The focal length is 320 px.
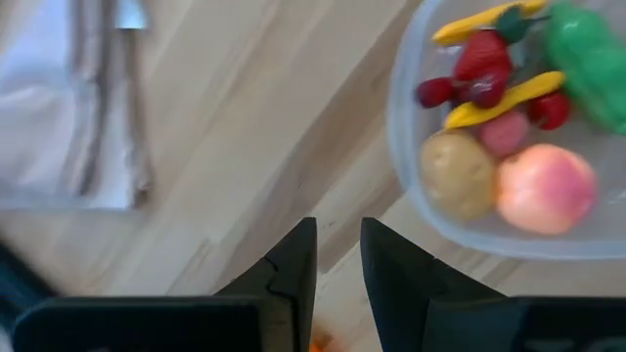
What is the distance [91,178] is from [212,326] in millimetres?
327

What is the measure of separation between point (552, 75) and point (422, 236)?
134 millimetres

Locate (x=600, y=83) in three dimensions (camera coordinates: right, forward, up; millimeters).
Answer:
(160, 176, 54)

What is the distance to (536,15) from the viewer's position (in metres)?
0.197

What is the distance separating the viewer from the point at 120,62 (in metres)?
0.255

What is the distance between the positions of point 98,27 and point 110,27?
0.038ft

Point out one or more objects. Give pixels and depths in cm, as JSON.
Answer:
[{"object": "pink-orange round fruit", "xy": [546, 188], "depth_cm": 17.9}, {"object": "tan potato", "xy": [457, 174], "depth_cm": 19.6}]

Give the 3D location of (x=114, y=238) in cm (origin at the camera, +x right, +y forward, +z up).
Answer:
(-20.1, 31.4, -5.9)

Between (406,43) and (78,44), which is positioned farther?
(78,44)

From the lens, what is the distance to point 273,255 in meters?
0.074

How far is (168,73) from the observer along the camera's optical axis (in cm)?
26.3

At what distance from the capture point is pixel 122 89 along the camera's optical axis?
0.861 ft

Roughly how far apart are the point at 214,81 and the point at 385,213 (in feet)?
0.571

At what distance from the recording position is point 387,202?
247mm

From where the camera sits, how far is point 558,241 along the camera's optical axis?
8.84 inches

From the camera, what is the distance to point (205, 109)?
26.4 cm

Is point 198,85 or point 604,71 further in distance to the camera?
point 198,85

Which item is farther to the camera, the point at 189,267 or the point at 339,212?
the point at 189,267
